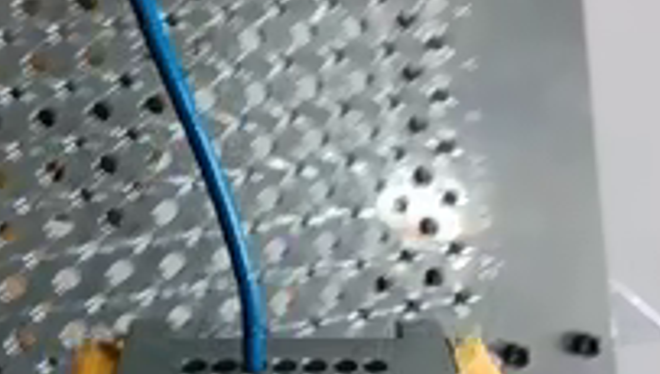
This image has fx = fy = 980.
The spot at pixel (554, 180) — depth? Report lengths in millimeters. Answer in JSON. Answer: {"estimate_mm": 394}
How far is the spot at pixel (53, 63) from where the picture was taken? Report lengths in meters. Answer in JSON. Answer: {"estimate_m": 0.353}
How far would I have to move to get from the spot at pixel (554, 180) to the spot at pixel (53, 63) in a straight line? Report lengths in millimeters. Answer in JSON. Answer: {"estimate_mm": 198}
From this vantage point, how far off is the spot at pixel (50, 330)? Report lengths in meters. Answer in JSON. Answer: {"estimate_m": 0.353}
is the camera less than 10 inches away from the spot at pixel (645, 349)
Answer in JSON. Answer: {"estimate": false}
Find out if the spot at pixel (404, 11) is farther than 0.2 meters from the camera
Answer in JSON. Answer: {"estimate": true}
